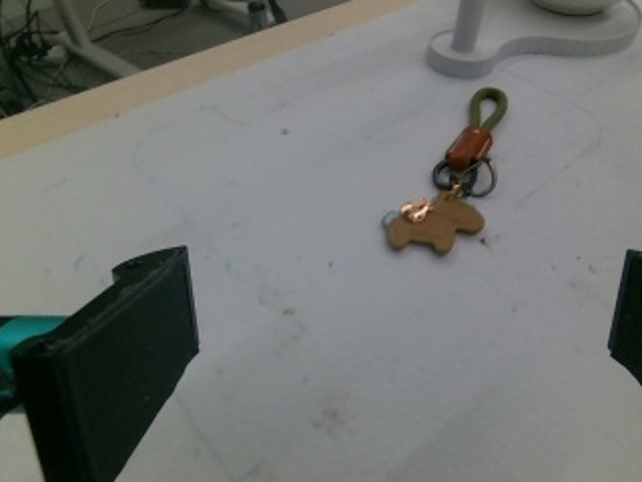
Query: Depth estimate for the post at (470, 23), please.
Result: Approximately 334 mm.
Query: What's nearer the camera in this picture, the surface at (217, 462) or the surface at (574, 153)?
Result: The surface at (217, 462).
Query: Depth to the surface at (137, 430), please.
Result: Approximately 73 mm.
Query: depth of the surface at (482, 173)
Result: Approximately 274 mm.
Query: camera to the surface at (460, 149) distance pls
Result: Approximately 270 mm.
Query: Depth estimate for the surface at (167, 59), please.
Result: Approximately 1639 mm.
